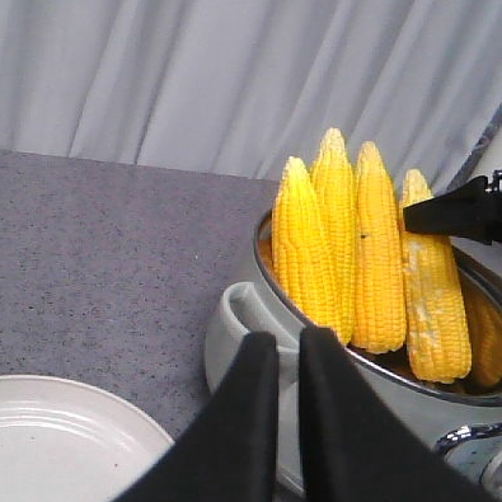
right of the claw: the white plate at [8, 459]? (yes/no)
no

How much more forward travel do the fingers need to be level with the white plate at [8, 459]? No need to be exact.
8 in forward.

